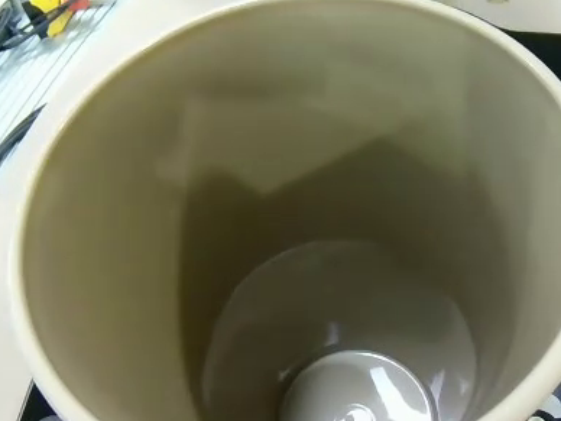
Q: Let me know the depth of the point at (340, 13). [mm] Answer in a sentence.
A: The point at (340, 13) appears at a camera distance of 108 mm.
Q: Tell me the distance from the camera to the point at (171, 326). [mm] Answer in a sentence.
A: The distance from the camera to the point at (171, 326) comes out to 128 mm.
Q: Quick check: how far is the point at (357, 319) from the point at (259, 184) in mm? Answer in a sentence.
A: Between the point at (357, 319) and the point at (259, 184), the distance is 54 mm.
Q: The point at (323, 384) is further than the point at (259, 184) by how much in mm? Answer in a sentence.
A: The offset in depth of the point at (323, 384) relative to the point at (259, 184) is 22 mm.
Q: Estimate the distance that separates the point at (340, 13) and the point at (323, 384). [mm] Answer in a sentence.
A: Taking depth into account, the point at (340, 13) and the point at (323, 384) are 109 mm apart.
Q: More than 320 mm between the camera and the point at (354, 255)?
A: no
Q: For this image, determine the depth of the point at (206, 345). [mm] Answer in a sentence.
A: Measured from the camera, the point at (206, 345) is 143 mm away.
